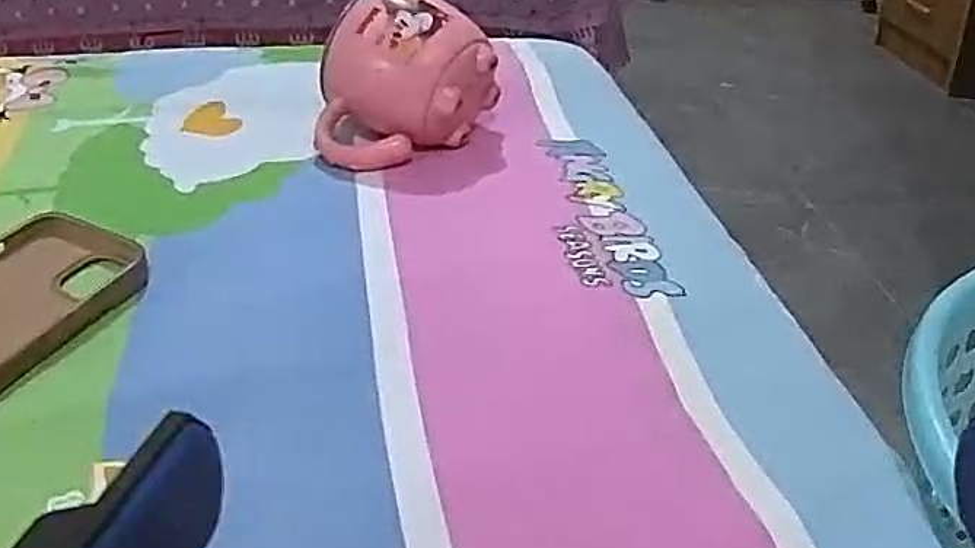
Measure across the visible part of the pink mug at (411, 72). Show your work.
Physical size ~ 9.3 cm
Edge pixels: (363, 170), (447, 3)
Size in pixels = sqrt((447 - 363)**2 + (170 - 3)**2) = 187 px
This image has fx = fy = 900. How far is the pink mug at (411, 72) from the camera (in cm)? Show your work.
Depth = focal length * physical size / size in pixels = 900 * 9.3 / 187 = 44.8 cm
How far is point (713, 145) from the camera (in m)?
1.676
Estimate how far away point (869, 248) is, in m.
1.385
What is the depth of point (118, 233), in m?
0.362
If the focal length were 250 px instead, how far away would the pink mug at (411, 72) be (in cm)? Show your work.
Depth = focal length * physical size / size in pixels = 250 * 9.3 / 187 = 12.4 cm
